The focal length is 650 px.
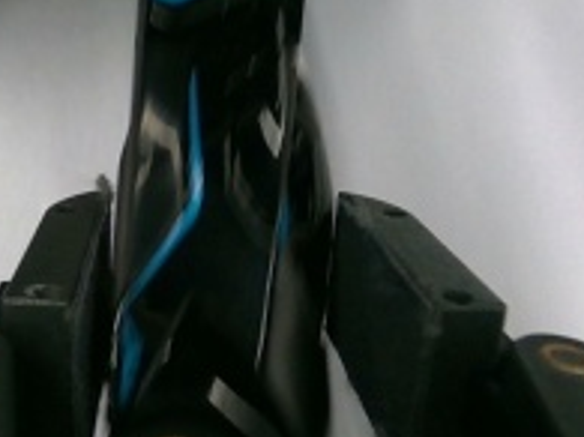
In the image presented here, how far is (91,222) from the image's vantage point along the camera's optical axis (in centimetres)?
8.3

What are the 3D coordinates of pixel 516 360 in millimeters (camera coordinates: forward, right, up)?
(71, 22, -14)

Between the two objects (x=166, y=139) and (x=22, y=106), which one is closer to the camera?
(x=166, y=139)

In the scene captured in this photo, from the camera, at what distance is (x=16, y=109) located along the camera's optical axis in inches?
5.68

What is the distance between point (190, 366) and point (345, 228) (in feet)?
0.101

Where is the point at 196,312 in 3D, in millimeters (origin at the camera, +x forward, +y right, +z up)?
(72, -11, -10)

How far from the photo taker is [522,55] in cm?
17.2

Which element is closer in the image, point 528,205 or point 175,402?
point 175,402

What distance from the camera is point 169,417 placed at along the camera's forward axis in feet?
0.213

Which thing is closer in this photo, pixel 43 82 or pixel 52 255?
pixel 52 255

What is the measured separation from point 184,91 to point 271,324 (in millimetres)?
29

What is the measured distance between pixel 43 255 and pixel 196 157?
0.86 inches

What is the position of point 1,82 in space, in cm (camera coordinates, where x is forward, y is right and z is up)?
(14.5, -6.9, 3.3)

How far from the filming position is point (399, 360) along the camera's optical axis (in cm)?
7.7

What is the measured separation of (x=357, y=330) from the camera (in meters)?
0.088

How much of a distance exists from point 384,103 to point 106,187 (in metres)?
0.069

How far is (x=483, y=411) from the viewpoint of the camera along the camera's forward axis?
0.240 ft

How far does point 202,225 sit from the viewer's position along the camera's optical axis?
0.075 metres

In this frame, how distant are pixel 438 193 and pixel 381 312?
8.3 centimetres

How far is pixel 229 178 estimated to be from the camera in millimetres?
77
